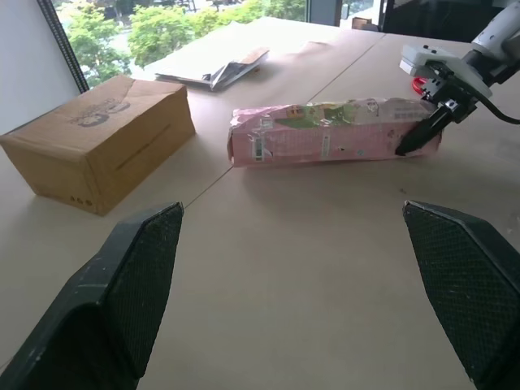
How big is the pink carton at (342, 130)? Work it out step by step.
True size ≈ 22.1 cm
Edge pixels: (229, 136), (413, 127)
Size in pixels = √((413 − 229)² + (136 − 127)²) = 184 px
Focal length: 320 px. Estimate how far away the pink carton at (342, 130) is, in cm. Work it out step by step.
Depth = focal length × true size ÷ size in pixels = 320 × 22.1 ÷ 184 = 38.4 cm
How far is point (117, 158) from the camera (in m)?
0.367
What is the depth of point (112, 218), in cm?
37.6
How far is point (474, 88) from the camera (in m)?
0.329
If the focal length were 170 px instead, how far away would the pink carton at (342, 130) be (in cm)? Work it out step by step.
Depth = focal length × true size ÷ size in pixels = 170 × 22.1 ÷ 184 = 20.4 cm
